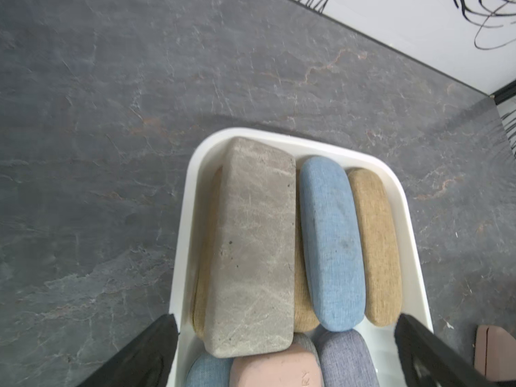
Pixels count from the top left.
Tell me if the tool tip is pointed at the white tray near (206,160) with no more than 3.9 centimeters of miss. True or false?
False

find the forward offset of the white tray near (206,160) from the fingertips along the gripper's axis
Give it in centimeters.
Around 13 centimeters forward.

